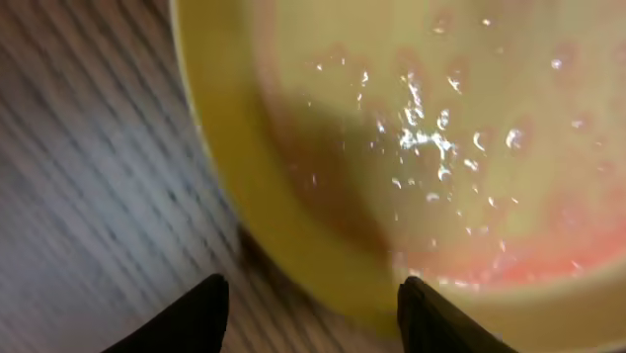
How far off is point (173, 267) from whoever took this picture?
The depth is 10.5 cm.
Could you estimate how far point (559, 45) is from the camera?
Somewhere near 8.6 cm.
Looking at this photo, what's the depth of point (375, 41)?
Point (375, 41) sits about 8.4 cm away.
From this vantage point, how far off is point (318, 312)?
11.3 cm, roughly.
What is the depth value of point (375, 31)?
Its depth is about 8.3 cm.
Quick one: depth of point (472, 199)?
Its depth is about 10.0 cm.
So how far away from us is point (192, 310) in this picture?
Point (192, 310) sits about 7.0 cm away.
